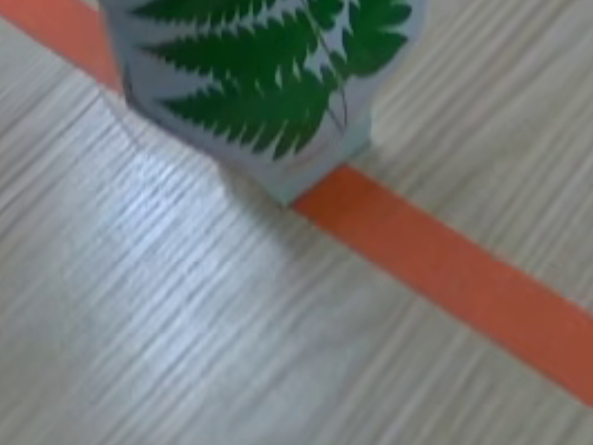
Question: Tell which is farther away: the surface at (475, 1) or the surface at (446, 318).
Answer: the surface at (475, 1)

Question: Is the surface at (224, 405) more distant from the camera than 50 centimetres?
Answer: nope

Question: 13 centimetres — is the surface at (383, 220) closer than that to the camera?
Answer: nope

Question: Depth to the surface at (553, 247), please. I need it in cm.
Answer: 22.0 centimetres

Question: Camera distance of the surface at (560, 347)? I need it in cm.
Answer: 20.8 centimetres

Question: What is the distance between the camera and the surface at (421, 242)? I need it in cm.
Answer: 22.1 centimetres

